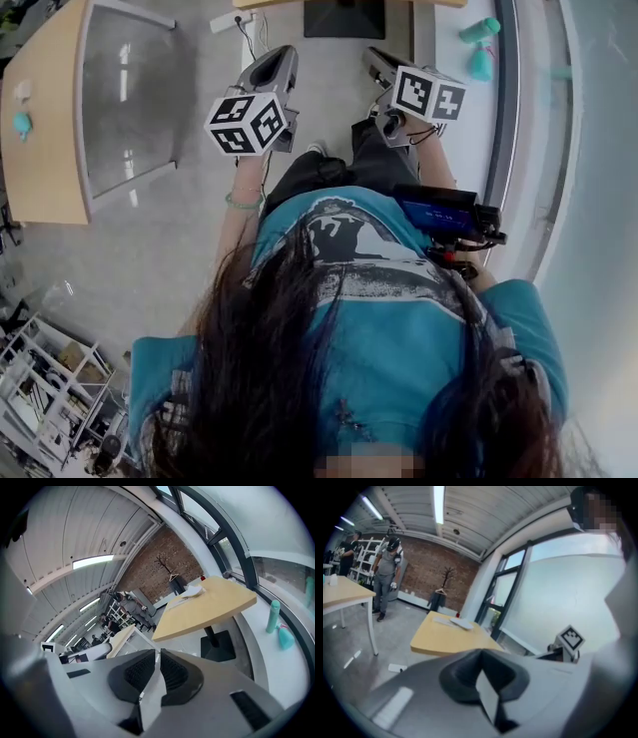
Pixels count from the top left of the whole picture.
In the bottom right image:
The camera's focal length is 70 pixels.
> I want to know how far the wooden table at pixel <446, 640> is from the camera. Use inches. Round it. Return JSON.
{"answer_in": 16}
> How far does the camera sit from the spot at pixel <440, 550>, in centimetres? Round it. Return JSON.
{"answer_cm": 208}
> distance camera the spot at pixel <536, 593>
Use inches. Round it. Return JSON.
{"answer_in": 33}
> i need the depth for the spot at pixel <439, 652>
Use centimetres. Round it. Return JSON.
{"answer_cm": 30}
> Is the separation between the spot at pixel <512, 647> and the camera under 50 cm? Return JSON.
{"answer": false}
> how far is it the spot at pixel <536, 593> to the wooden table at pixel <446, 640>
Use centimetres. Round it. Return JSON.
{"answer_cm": 112}
